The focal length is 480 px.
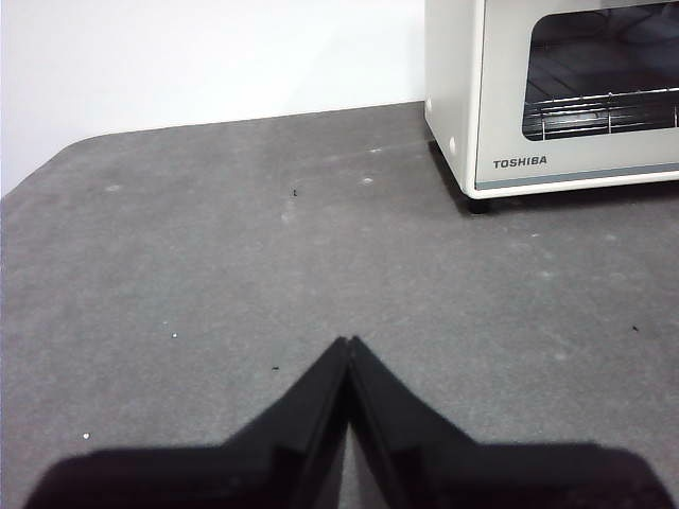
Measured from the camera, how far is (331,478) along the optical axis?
9.9 cm

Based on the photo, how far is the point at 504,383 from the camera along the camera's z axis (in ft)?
0.87

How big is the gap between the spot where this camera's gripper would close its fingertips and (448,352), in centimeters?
17.7

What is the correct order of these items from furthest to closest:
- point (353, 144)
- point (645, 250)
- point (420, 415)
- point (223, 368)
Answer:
point (353, 144)
point (645, 250)
point (223, 368)
point (420, 415)

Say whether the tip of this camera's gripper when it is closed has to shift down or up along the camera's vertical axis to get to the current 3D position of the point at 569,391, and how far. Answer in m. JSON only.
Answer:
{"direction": "down", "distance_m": 0.043}

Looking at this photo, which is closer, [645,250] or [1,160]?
[645,250]

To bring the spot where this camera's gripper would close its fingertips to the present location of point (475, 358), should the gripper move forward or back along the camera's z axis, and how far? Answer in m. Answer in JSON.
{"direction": "forward", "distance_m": 0.159}

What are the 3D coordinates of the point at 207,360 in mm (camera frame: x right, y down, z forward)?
(-87, 66, 302)

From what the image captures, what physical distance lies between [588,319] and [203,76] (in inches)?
22.92

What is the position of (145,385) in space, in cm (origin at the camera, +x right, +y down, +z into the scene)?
(-12.0, 7.8, 28.8)

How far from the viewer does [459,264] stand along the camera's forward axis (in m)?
0.36

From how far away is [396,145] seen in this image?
0.57 meters

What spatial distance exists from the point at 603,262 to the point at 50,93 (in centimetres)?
71.2

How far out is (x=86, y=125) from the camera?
2.280ft

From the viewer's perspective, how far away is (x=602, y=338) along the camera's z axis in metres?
0.29

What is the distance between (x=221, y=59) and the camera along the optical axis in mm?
658

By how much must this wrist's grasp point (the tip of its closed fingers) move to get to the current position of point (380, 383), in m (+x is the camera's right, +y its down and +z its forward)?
(0.006, -0.003, -0.022)

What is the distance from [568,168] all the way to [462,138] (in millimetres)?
85

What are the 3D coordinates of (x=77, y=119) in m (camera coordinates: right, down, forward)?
(-0.383, -0.194, 0.689)

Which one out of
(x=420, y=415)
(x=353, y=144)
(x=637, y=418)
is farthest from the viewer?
(x=353, y=144)

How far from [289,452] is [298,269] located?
313mm

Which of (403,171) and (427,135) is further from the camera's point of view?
(427,135)

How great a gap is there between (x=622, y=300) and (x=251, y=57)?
21.69 inches

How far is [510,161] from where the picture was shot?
14.78 inches

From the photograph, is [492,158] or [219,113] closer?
[492,158]

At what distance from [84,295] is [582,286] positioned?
0.36 metres

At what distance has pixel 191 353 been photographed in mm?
307
